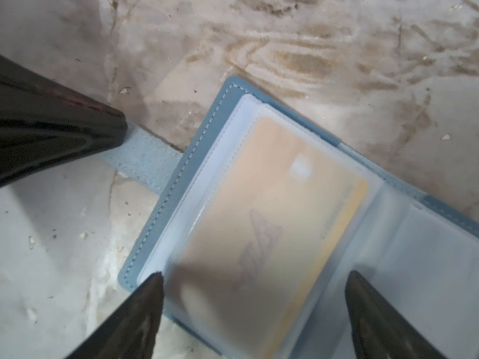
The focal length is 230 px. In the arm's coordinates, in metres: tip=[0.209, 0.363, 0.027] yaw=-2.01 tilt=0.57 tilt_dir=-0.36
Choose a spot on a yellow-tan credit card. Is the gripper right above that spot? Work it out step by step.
Yellow-tan credit card: at (273, 208)
Going straight down, the gripper lands at: (252, 284)
Error right in the image ~ 0.008 m
Error up in the image ~ 0.029 m
Image right, in the arm's axes = (cos(yaw), sin(yaw)) = (cos(-2.01), sin(-2.01)) = (-0.425, -0.905)
Image up, in the arm's axes = (-sin(yaw), cos(yaw)) = (0.905, -0.425)
Move = error right * image right + error up * image up = 0.008 * (-0.425, -0.905) + 0.029 * (0.905, -0.425) = (0.023, -0.020) m
Target = tip + move = (0.209, 0.363) + (0.023, -0.020) = (0.232, 0.343) m
Length of the move = sqrt(0.023**2 + (-0.020)**2) = 0.030 m
Lined up (within 0.02 m)? 0.030 >= 0.02, so no
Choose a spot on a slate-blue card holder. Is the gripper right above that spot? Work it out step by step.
Slate-blue card holder: at (182, 180)
Going straight down, the gripper lands at: (252, 284)
Error right in the image ~ -0.031 m
Error up in the image ~ 0.041 m
Image right, in the arm's axes = (cos(yaw), sin(yaw)) = (cos(-2.01), sin(-2.01)) = (-0.425, -0.905)
Image up, in the arm's axes = (-sin(yaw), cos(yaw)) = (0.905, -0.425)
Move = error right * image right + error up * image up = -0.031 * (-0.425, -0.905) + 0.041 * (0.905, -0.425) = (0.050, 0.011) m
Target = tip + move = (0.209, 0.363) + (0.050, 0.011) = (0.259, 0.374) m
Length of the move = sqrt(0.050**2 + 0.011**2) = 0.051 m
Lined up (within 0.02 m)? 0.051 >= 0.02, so no
